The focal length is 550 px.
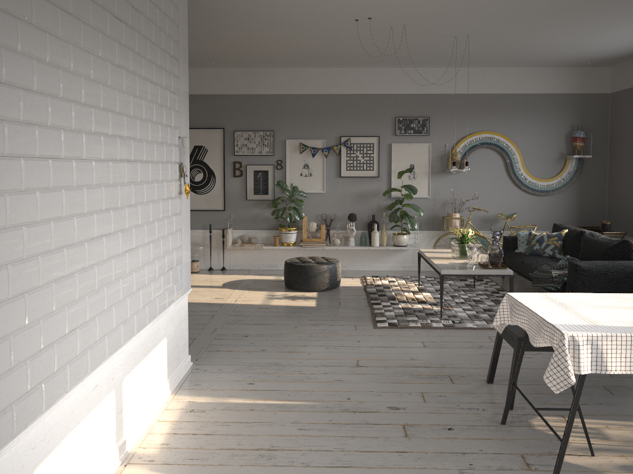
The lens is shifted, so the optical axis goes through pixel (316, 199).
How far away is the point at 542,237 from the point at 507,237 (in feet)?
1.90

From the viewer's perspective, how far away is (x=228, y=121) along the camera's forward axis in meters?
8.14

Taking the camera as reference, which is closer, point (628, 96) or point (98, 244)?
point (98, 244)

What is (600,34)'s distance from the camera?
6031mm

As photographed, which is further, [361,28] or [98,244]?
[361,28]

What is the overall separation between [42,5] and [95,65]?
1.54 feet

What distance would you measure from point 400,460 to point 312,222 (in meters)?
5.24

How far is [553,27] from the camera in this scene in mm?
5718

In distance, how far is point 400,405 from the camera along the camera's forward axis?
11.5ft

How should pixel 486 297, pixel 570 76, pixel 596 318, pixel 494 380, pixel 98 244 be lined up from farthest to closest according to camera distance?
pixel 570 76
pixel 486 297
pixel 494 380
pixel 596 318
pixel 98 244

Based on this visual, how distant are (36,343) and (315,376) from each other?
237 cm

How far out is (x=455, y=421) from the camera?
10.8 feet

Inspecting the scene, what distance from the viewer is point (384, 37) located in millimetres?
6158

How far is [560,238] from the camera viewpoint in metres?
6.83

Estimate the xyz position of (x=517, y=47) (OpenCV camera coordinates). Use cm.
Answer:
(245, -186, 668)

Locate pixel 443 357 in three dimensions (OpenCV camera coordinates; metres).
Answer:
(1.02, 1.27, 4.40)

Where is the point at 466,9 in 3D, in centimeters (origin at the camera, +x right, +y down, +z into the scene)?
(139, -177, 508)

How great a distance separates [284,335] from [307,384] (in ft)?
3.83

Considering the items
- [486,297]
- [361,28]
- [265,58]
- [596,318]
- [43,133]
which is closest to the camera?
[43,133]

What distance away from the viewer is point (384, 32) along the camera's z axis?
234 inches

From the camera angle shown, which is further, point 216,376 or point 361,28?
point 361,28

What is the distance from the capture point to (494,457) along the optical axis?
2882 mm

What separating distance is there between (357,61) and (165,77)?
4440mm
